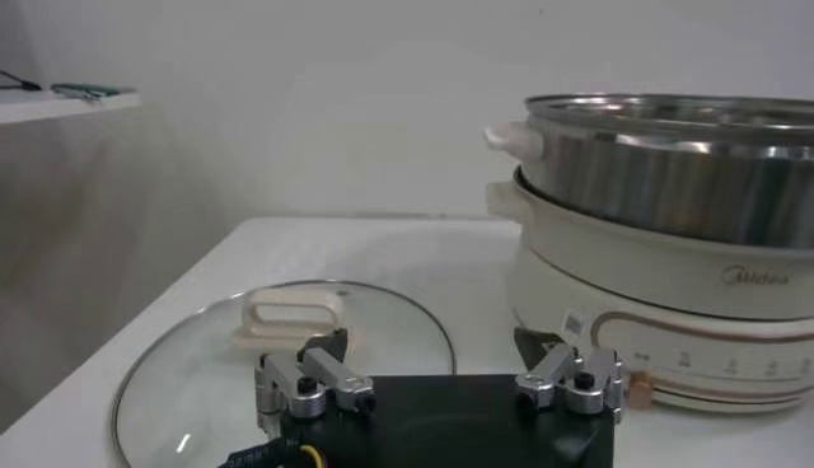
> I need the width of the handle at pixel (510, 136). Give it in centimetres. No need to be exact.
5 centimetres
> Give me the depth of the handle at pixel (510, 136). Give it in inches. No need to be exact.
14 inches
